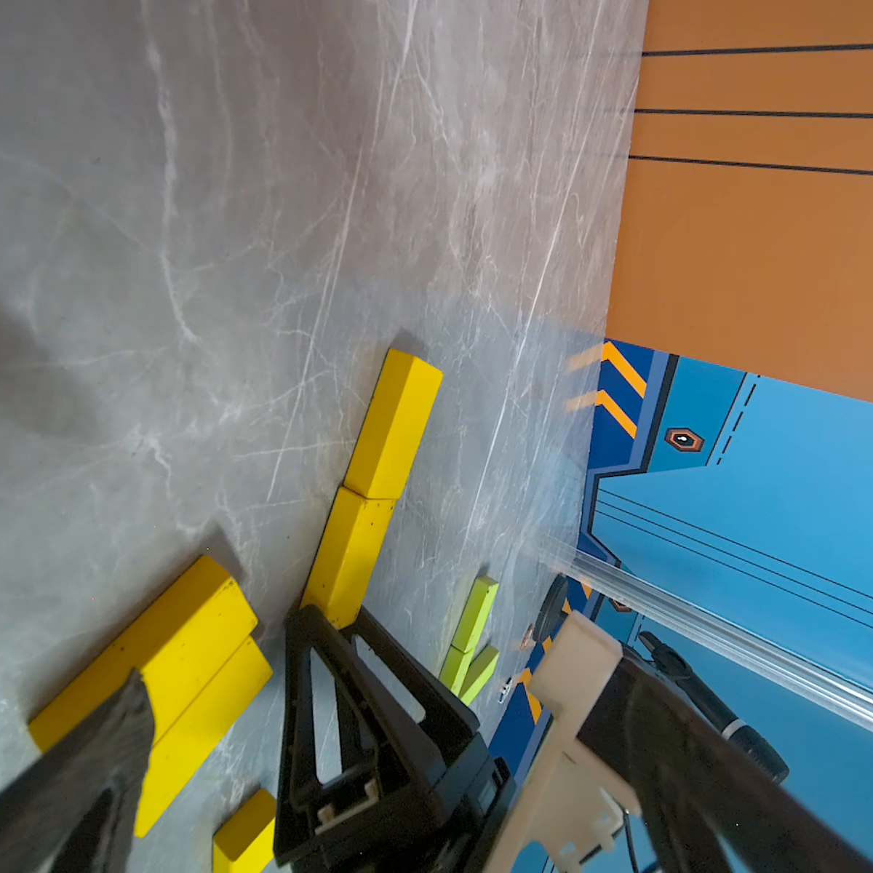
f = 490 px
Ignoring sideways offset, the lime-green block at <485, 589> is ahead of the fingertips along the gripper's axis by twenty-six centimetres.
Along the gripper's pointing direction, the yellow block at <403, 398> lies ahead of the fingertips by thirteen centimetres.
Centering the tool tip on the lime-green block at <485, 589> calls for a sideways translation of eight centimetres to the right.
